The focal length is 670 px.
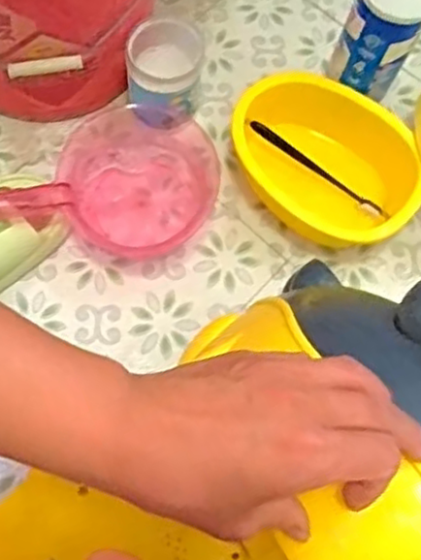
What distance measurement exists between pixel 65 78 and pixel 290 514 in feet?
1.77

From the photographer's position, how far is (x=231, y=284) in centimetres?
75.9

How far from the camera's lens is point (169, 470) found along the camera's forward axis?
0.28 metres

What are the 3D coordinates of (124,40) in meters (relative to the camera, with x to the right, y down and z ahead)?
(-0.092, -0.257, 0.694)

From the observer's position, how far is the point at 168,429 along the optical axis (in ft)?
0.93

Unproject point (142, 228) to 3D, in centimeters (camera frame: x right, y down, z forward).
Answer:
(-7.9, -6.0, 76.7)

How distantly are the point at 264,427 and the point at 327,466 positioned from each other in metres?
0.03

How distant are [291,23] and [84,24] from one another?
0.34 meters

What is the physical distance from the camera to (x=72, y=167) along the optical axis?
756 millimetres

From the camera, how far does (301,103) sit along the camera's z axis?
0.75 meters

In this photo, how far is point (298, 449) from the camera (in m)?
0.28

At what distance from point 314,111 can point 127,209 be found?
0.783ft

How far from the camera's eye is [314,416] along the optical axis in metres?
0.29

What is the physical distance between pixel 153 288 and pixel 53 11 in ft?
1.03

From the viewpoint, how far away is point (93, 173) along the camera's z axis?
2.514 feet

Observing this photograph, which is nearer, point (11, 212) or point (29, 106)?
point (11, 212)

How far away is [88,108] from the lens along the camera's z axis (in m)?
0.79

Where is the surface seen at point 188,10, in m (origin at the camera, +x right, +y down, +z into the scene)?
(-0.029, -0.359, 0.865)

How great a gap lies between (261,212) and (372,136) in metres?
0.15
